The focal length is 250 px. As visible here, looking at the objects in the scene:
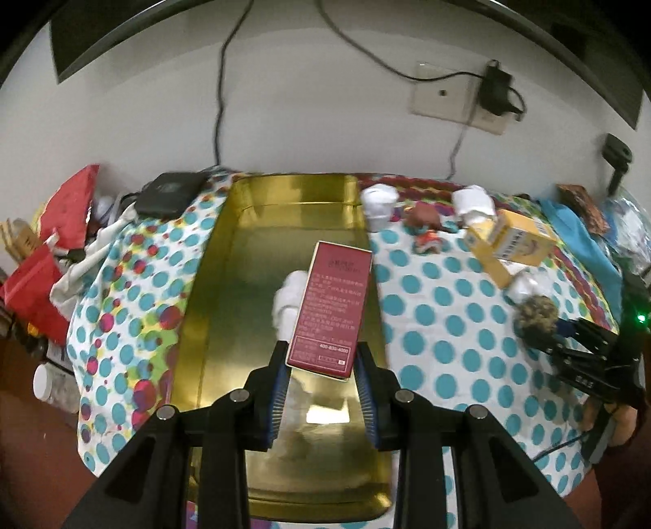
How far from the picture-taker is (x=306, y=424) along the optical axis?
7.06 inches

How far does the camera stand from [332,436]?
0.174 metres

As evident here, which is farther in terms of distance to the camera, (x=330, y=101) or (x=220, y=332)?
(x=330, y=101)

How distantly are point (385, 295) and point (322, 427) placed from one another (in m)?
0.142

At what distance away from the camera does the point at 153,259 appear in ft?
0.920

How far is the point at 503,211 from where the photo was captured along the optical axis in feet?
0.695

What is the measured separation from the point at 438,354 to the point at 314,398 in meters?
0.122

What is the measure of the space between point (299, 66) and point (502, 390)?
1.477 ft

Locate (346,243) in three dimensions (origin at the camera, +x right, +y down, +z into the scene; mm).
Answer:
(29, -43, 284)

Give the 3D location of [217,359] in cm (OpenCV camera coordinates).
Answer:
(-9.5, 7.1, 20.6)

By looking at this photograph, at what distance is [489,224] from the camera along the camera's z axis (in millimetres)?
272

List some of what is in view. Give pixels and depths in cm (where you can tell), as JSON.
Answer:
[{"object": "gold tray", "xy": [212, 322], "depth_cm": 22.7}, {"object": "white bottle", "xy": [55, 386]}]

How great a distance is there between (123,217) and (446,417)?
18.11 inches

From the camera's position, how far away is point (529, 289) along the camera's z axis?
21.0cm

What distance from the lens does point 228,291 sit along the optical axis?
24.7 cm

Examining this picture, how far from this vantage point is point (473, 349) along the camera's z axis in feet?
0.692

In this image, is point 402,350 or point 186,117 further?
point 186,117

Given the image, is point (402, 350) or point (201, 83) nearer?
point (402, 350)
